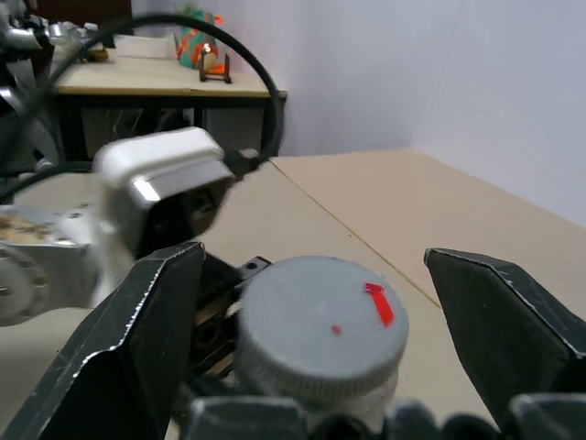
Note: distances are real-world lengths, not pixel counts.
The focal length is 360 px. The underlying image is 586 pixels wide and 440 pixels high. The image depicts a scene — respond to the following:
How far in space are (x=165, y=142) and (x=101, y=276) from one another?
0.087m

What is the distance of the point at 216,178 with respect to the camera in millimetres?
141

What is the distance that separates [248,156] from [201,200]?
4.9 cm

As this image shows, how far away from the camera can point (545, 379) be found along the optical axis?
6.2 centimetres

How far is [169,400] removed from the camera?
0.235 feet

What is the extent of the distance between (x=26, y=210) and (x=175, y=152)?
0.121m

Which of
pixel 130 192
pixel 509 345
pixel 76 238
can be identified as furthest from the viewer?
pixel 76 238

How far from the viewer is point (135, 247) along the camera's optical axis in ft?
0.453

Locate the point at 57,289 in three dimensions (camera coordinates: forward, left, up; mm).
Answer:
(190, 122, -37)

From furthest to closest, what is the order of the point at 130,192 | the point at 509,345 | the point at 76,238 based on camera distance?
the point at 76,238 > the point at 130,192 > the point at 509,345

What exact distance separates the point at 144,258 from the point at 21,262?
144 mm

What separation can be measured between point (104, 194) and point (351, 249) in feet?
1.112

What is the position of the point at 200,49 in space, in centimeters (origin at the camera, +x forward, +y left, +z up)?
(127.2, 30.6, 60.5)

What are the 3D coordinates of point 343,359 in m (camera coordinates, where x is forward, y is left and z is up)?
(0.088, -0.014, -0.034)

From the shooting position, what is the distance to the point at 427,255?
0.335ft

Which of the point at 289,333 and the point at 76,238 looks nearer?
the point at 289,333

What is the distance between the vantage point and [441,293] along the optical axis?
9.6cm

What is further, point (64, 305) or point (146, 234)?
point (64, 305)

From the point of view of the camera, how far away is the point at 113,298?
0.219 feet

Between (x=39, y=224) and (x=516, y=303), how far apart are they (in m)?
0.212

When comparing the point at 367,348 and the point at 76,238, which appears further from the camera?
the point at 76,238

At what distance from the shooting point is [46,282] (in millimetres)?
187

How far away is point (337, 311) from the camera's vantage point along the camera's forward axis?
0.327 ft
